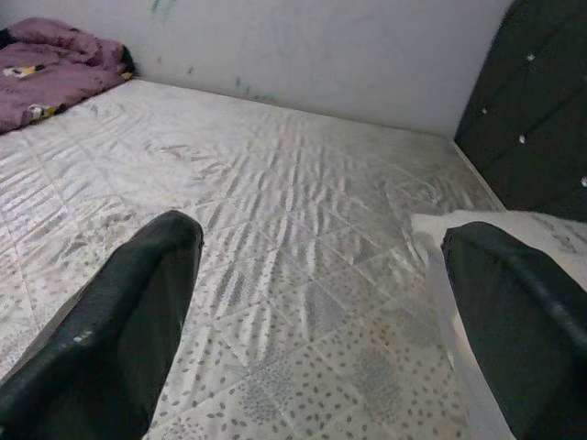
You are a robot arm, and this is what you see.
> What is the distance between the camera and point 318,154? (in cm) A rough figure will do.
About 113 centimetres
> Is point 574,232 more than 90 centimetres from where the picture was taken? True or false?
False
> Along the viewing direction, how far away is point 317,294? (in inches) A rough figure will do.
About 25 inches
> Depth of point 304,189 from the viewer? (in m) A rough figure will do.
About 0.93 metres
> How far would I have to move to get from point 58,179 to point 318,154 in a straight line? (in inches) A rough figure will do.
About 27 inches
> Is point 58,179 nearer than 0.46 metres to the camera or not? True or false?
False
